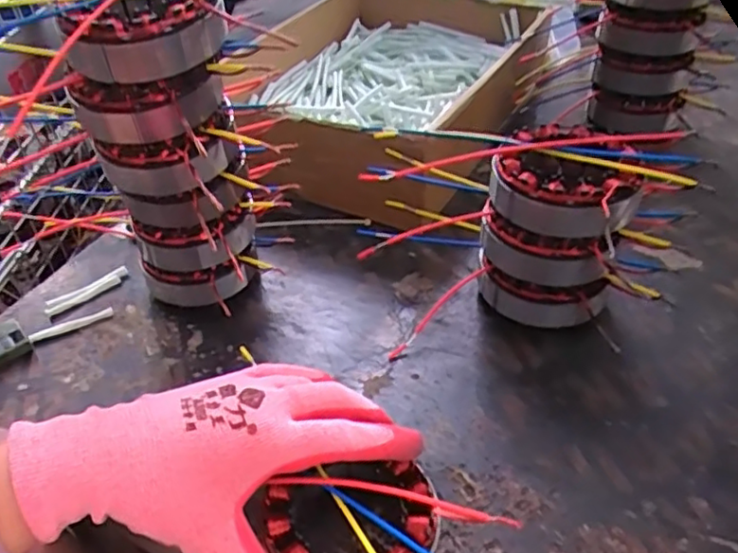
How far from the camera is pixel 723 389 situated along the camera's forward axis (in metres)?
0.41

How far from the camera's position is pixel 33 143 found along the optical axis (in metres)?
1.07

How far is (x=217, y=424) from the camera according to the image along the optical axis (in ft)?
0.93

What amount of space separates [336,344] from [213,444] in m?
0.17

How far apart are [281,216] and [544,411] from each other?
266 millimetres

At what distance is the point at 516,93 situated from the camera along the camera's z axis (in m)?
0.63

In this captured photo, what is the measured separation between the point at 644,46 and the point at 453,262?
270 mm

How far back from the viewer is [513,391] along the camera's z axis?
1.337 ft

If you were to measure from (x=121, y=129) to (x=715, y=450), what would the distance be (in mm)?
379

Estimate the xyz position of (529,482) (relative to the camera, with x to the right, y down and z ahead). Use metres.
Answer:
(0.088, 0.114, 0.358)

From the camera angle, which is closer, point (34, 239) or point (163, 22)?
point (163, 22)

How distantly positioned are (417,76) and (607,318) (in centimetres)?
32.7

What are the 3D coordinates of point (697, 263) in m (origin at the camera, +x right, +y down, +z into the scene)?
(0.244, -0.010, 0.496)

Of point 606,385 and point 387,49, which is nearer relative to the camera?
point 606,385

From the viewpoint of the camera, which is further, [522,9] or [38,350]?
[522,9]

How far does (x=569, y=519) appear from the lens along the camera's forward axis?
0.34m

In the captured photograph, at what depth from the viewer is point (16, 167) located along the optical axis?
3.708ft

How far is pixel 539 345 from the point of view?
43.7cm

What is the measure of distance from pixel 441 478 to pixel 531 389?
89 millimetres

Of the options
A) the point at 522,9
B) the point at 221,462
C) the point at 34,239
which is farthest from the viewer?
the point at 34,239

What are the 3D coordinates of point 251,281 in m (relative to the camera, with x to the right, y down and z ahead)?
(-0.091, 0.004, 0.481)

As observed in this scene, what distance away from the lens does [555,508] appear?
34.6 cm

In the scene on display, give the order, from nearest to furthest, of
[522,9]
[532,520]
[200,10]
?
[200,10] → [532,520] → [522,9]
